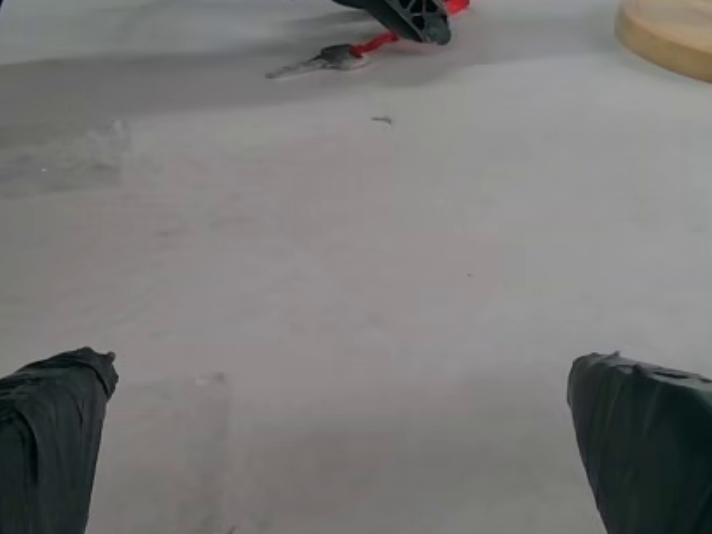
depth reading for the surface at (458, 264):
23.3cm.
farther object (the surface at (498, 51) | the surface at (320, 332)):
The surface at (498, 51).
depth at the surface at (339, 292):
22.1cm.
